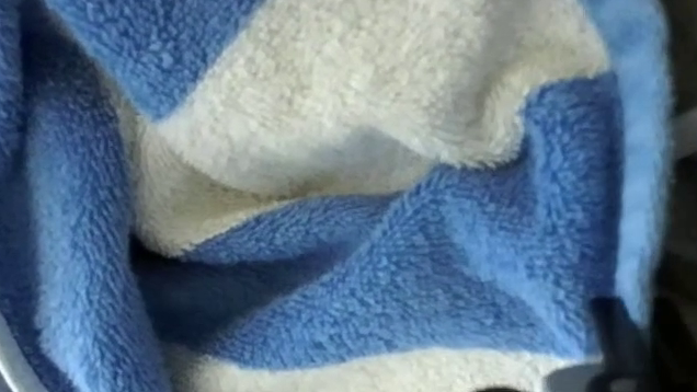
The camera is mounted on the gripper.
Q: i need the depth for the spot at pixel (29, 135)
A: Approx. 20.4 cm
Q: i need the depth for the spot at pixel (366, 81)
A: Approx. 16.7 cm
Q: i need the depth for the spot at pixel (265, 204)
A: Approx. 20.7 cm
Q: i need the depth for the spot at pixel (250, 84)
A: Approx. 17.6 cm
Q: i need the depth for the spot at pixel (606, 383)
A: Approx. 12.1 cm
